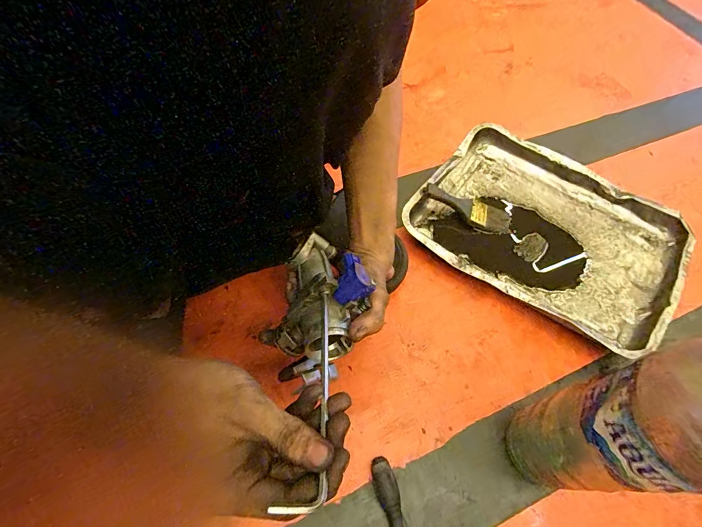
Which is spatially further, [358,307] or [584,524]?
[584,524]

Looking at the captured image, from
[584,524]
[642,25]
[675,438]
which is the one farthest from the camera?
[642,25]

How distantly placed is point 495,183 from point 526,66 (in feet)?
1.31

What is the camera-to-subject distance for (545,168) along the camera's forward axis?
0.64 metres

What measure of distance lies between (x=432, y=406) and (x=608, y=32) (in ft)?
3.54

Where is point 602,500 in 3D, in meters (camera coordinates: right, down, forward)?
(0.285, 0.269, 0.385)

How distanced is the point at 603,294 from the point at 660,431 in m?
0.37

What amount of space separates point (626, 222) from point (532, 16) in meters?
0.68

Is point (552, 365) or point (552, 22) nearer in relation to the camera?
point (552, 365)

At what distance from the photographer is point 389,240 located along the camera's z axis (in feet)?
1.29

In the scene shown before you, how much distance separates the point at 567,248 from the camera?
1.848 feet

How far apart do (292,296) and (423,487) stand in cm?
26.1

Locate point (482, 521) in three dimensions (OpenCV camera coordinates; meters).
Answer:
(0.142, 0.278, 0.372)

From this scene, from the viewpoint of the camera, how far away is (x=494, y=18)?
930 millimetres

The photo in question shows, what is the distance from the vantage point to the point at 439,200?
57.4 cm

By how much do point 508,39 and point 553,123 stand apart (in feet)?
1.00

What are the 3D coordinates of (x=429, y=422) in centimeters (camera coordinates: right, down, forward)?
(9.6, 19.6, 43.3)

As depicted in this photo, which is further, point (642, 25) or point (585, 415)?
point (642, 25)

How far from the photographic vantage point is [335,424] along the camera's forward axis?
0.22m

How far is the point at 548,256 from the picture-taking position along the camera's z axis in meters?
0.56

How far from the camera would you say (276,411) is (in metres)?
0.22

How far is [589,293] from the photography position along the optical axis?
520mm

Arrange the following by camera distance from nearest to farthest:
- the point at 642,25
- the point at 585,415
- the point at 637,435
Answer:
the point at 637,435 < the point at 585,415 < the point at 642,25
